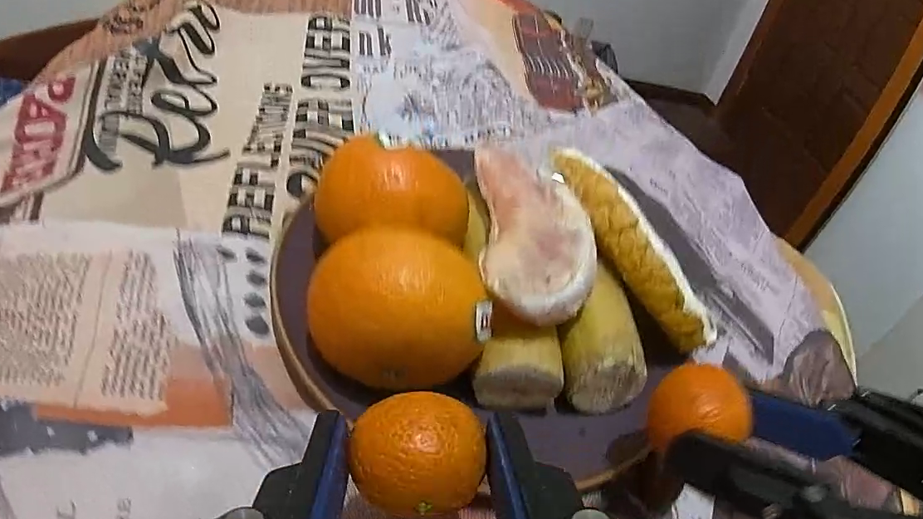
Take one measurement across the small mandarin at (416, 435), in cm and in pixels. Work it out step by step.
Physical size ≈ 2.9 cm
Edges: (413, 392), (422, 516)
Size in the image = √((422 - 413)² + (516 - 392)²) = 124 px
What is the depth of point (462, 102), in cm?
37.9
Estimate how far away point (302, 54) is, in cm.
41.0
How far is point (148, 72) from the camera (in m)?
0.332
